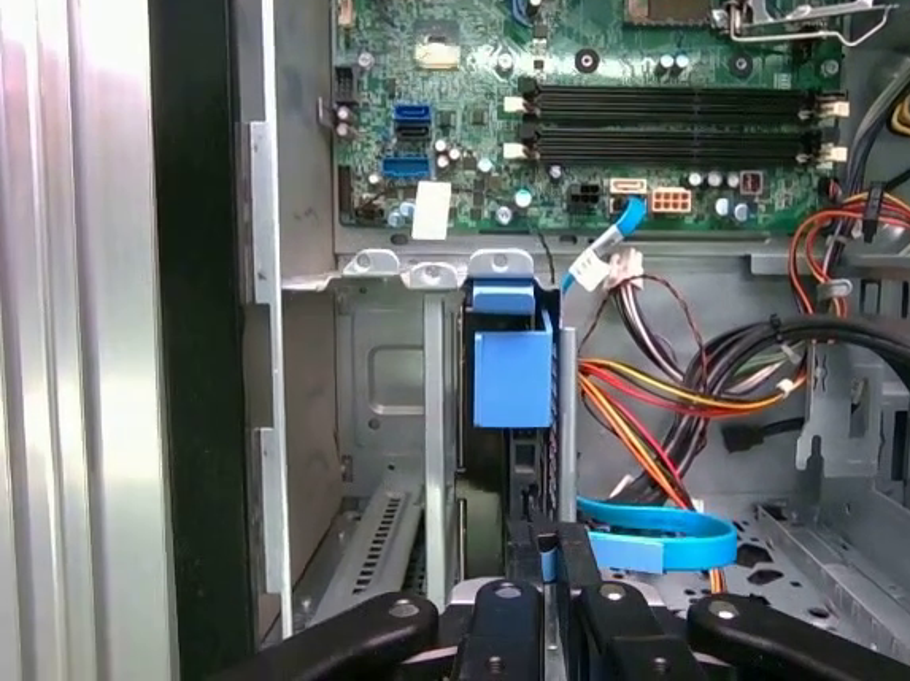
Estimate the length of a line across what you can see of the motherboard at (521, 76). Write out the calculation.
Physical size ≈ 24.1 cm
Endpoints: (334, 76), (839, 76)
Size in the image = 839 - 334 = 505 px
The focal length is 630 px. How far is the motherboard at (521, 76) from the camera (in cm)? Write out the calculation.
Depth = focal length * physical size / size in the image = 630 * 24.1 / 505 = 30.1 cm
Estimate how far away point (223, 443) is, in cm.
15.3
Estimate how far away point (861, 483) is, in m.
0.288
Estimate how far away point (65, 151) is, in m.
0.314
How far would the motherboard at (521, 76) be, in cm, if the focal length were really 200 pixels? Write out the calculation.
Depth = focal length * physical size / size in the image = 200 * 24.1 / 505 = 9.5 cm
